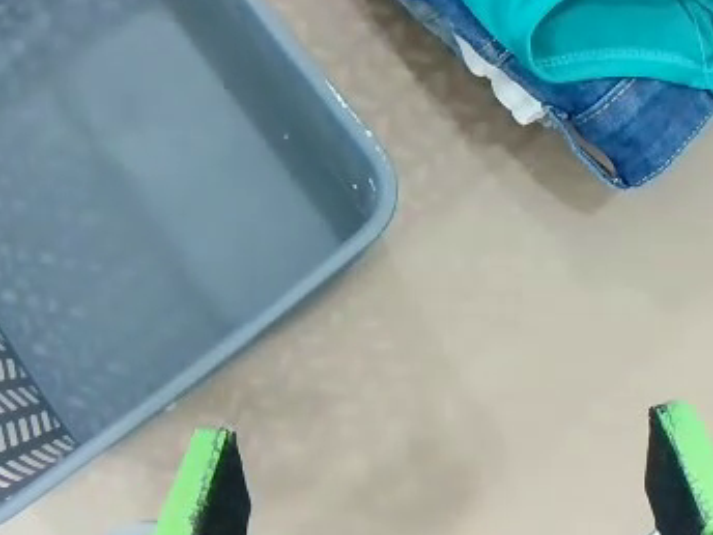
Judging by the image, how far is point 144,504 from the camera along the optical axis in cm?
38.4

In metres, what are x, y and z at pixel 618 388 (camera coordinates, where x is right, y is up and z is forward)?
(0.136, -0.066, 0.375)

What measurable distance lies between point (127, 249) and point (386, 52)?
6.91 inches

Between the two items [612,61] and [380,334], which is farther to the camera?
[380,334]

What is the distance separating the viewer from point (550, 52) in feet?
0.987

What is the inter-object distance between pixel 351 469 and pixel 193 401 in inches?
3.52

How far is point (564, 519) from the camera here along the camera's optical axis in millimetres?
371

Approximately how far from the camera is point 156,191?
1.284 feet

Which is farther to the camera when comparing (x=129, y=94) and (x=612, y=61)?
(x=129, y=94)

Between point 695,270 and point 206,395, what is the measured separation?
269 mm

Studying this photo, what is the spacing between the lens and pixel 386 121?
1.281ft

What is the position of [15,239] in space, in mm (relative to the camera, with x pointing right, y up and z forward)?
(-193, 12, 394)

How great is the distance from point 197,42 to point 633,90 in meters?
0.233

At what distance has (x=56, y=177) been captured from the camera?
1.295 feet

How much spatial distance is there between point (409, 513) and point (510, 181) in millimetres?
182

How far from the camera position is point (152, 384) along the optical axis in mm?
384

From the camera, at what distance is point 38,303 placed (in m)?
0.391

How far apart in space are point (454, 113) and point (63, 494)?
30.3 centimetres

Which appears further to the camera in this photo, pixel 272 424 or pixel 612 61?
pixel 272 424

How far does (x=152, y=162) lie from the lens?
39.2 centimetres

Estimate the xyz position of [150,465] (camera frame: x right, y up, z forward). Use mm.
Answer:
(-112, -108, 386)
